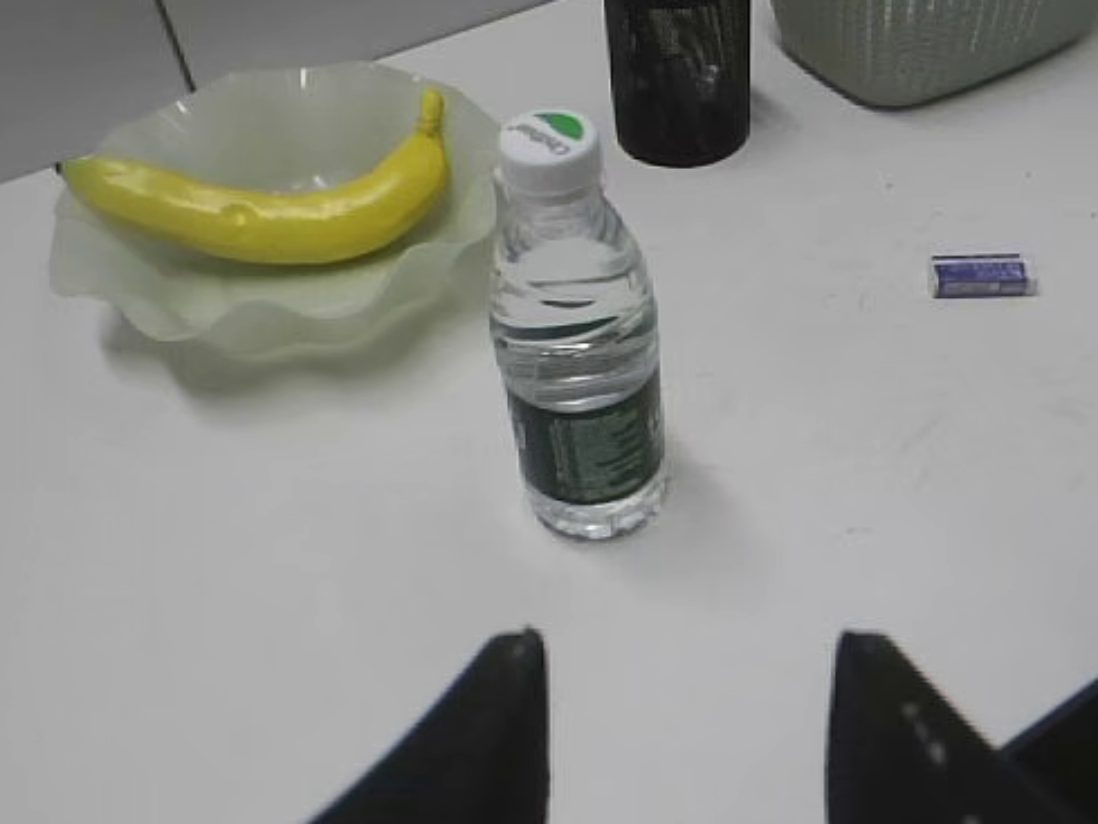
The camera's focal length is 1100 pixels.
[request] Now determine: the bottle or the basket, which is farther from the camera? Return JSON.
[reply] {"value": "basket"}
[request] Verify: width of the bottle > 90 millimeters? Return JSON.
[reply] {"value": false}
